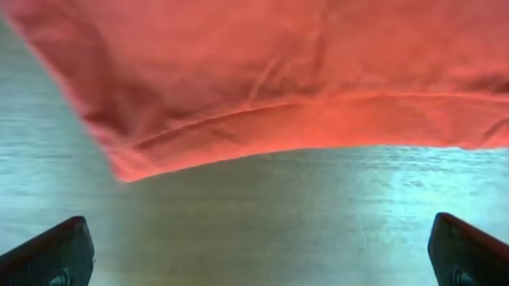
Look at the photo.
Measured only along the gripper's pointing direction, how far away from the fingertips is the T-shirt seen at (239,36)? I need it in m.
0.100m.

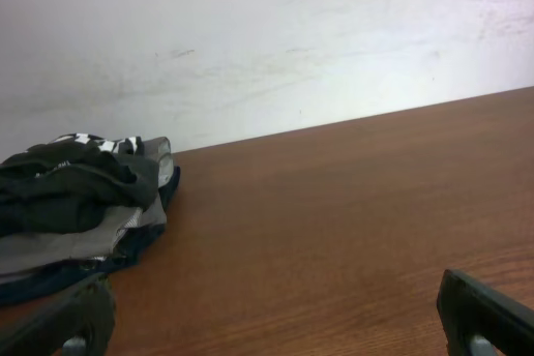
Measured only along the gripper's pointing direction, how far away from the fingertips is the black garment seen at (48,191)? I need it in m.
0.211m.

